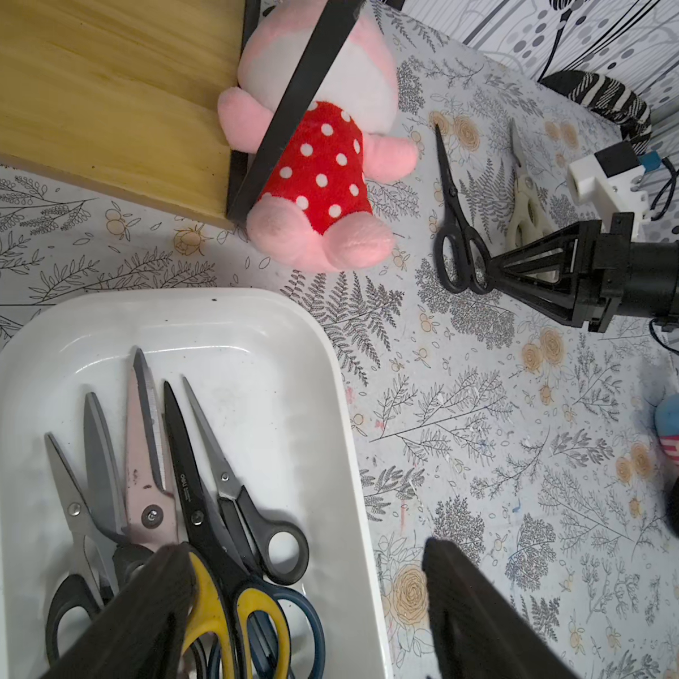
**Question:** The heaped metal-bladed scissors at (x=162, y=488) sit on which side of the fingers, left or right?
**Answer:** left

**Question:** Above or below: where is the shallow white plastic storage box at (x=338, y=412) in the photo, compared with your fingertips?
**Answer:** above

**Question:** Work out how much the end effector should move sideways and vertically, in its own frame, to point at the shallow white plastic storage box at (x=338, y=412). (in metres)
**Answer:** 0.021 to the right / 0.045 down

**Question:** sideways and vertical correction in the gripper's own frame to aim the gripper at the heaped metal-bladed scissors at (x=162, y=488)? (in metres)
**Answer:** 0.080 to the left / 0.083 down

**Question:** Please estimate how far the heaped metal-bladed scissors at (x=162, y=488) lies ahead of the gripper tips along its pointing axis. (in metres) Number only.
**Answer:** 0.099

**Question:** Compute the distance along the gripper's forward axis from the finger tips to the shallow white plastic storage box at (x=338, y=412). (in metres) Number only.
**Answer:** 0.117

